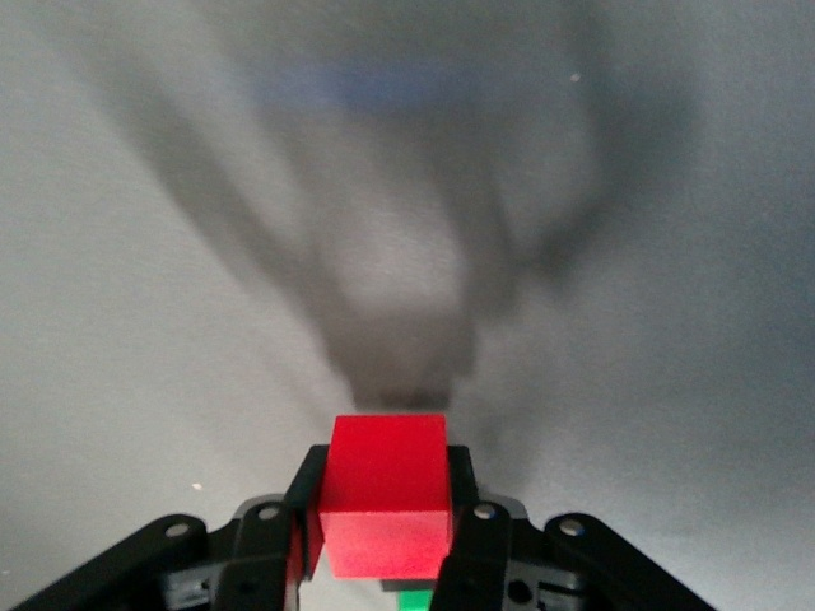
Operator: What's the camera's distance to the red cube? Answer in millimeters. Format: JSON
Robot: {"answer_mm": 133}
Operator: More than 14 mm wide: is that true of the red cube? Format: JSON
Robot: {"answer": true}
